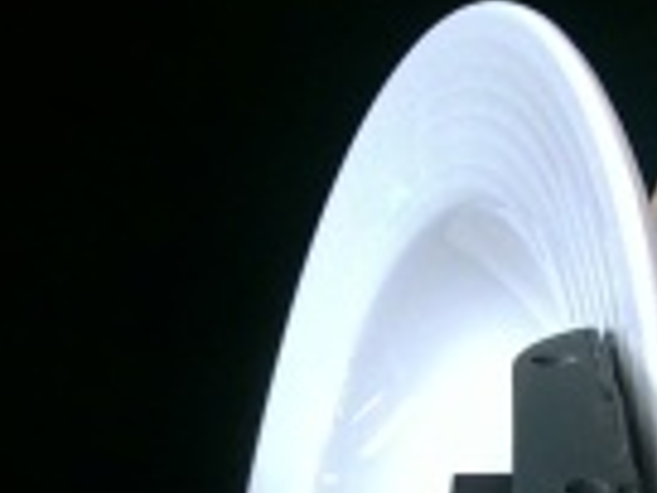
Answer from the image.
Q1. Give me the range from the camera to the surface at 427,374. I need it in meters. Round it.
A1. 0.22

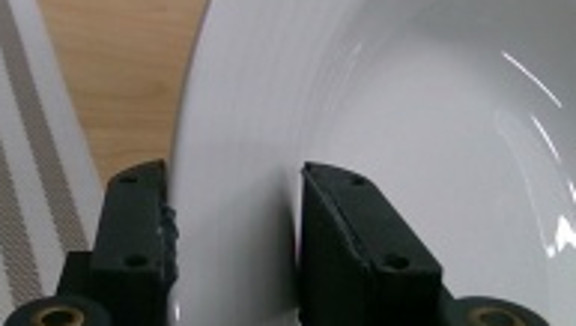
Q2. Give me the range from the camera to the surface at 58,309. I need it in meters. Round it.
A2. 0.07

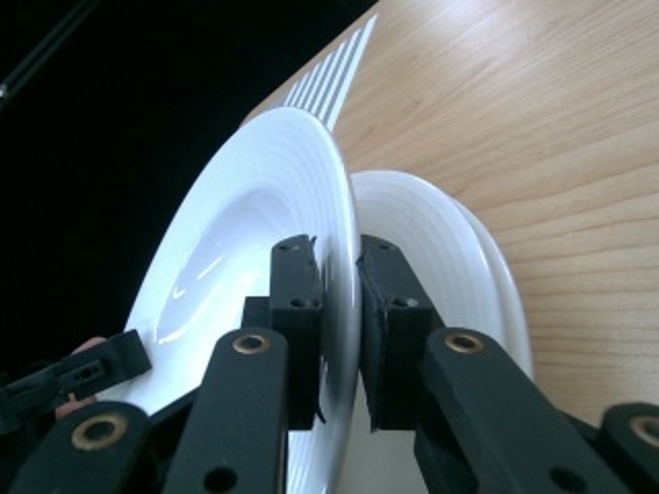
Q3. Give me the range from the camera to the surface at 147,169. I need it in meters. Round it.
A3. 1.23

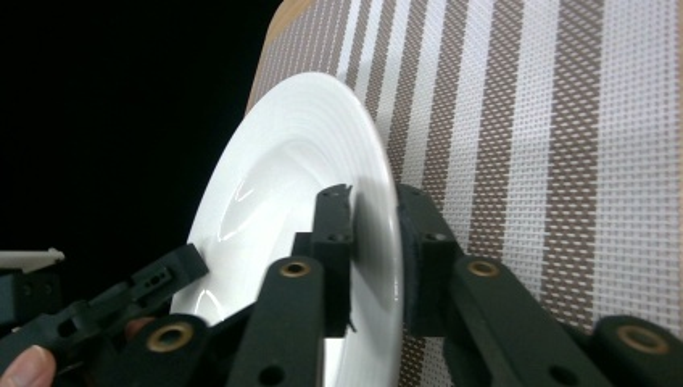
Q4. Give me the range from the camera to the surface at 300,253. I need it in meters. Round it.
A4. 0.09

